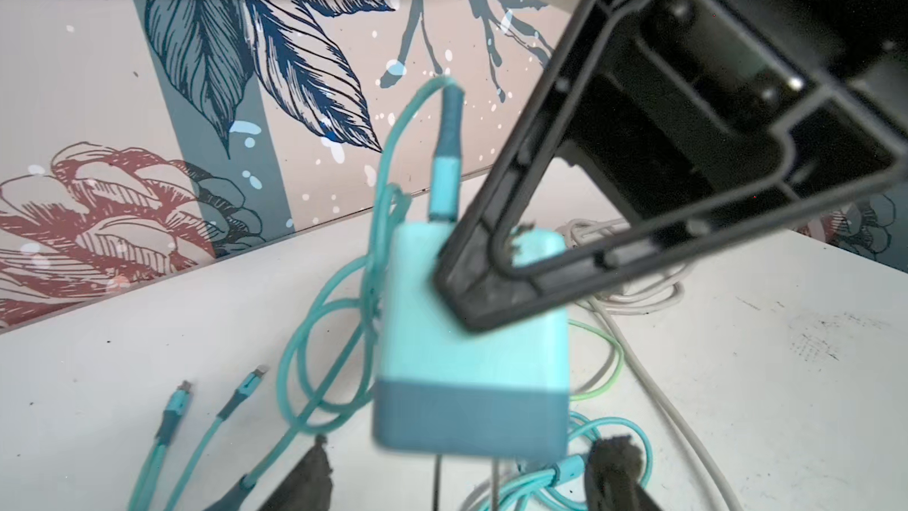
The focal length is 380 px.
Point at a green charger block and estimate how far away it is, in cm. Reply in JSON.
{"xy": [469, 393], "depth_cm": 7.6}
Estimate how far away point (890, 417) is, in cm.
28.1
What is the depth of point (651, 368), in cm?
30.7
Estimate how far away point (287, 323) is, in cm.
32.1
